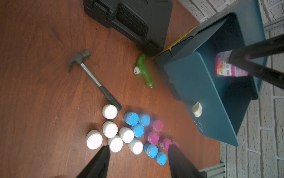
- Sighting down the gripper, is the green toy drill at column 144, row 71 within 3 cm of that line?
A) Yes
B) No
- A
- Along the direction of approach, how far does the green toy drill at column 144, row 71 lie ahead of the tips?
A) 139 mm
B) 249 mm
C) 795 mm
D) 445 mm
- B
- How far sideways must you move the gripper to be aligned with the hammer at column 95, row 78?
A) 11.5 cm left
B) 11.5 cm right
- A
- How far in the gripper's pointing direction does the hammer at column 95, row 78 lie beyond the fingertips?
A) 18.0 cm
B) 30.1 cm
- A
